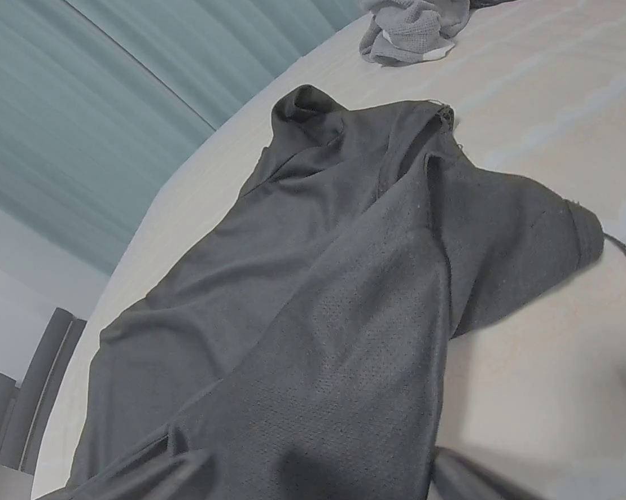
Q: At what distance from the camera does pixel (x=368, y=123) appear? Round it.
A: 10 inches.
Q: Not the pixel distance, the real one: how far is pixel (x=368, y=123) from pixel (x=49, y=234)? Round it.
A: 107 inches.
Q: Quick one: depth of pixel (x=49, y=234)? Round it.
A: 74 inches.
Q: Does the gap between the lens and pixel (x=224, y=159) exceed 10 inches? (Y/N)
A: Y.
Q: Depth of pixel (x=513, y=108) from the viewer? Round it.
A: 7 inches.
